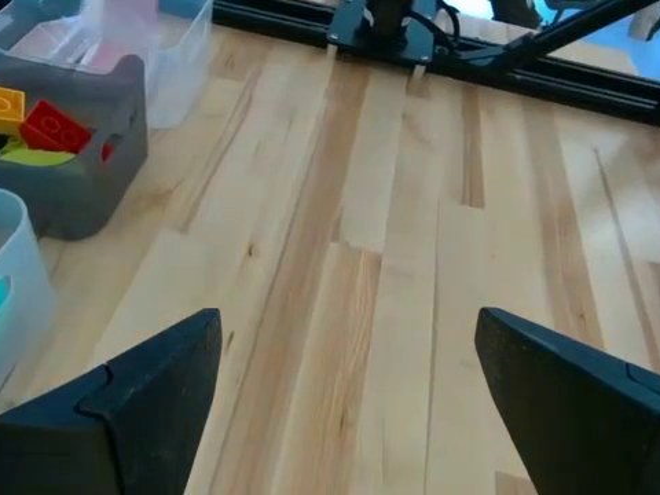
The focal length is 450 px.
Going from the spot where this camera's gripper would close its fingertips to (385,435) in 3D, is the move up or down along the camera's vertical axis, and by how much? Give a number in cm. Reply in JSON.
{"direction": "down", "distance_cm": 9.6}

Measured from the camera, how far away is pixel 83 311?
293 mm

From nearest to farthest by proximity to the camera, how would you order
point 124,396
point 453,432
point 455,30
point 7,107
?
point 124,396, point 453,432, point 7,107, point 455,30

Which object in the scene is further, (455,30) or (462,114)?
(455,30)

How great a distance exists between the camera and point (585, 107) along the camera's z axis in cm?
54.1

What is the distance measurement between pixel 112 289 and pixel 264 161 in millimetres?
175

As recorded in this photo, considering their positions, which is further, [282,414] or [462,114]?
[462,114]

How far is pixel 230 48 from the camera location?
0.514 metres

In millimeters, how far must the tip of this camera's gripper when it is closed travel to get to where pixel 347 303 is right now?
221

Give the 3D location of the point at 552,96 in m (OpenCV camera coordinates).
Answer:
(0.264, -0.179, 0.538)

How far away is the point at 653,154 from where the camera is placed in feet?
1.665

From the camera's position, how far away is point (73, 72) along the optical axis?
0.359m

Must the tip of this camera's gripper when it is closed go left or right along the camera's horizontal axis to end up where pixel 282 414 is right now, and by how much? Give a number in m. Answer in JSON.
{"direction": "left", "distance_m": 0.036}

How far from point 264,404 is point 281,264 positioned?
0.107 meters

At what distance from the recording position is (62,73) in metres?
0.361

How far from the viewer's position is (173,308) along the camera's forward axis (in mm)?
305

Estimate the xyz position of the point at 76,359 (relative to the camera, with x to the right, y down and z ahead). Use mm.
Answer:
(-160, 71, 273)

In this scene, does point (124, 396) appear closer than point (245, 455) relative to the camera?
Yes

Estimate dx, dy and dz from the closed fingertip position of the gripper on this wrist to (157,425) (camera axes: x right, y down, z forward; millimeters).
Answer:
(-34, 9, -39)

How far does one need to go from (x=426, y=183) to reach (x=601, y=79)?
0.315 meters

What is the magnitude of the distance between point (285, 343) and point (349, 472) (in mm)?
90

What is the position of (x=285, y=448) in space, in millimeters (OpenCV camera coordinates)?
(-27, 120, 262)

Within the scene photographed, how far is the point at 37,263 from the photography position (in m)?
0.261

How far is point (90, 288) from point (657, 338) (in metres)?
0.429

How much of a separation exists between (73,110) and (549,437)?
1.408 feet

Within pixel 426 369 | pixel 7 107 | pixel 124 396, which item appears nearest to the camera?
pixel 124 396

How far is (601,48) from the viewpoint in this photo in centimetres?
63.2
